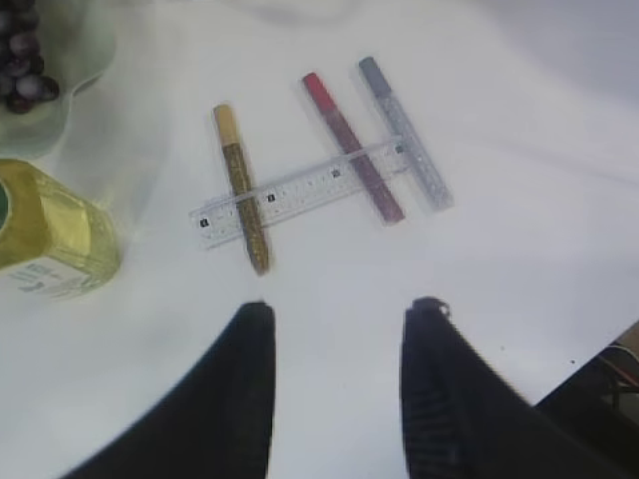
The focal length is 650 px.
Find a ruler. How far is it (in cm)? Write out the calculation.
Position in the image: (304, 190)
Edge pixels: (194, 230), (407, 155)
Apparent size = sqrt((407 - 194)**2 + (230 - 155)**2) = 226 px
True size ~ 16.4 cm
Depth = focal length * true size / apparent size = 650 * 16.4 / 226 = 47.2 cm
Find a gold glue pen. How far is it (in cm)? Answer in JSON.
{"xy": [227, 128], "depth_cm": 48.6}
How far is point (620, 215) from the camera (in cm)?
47.8
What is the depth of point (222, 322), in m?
0.458
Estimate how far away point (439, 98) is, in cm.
50.1
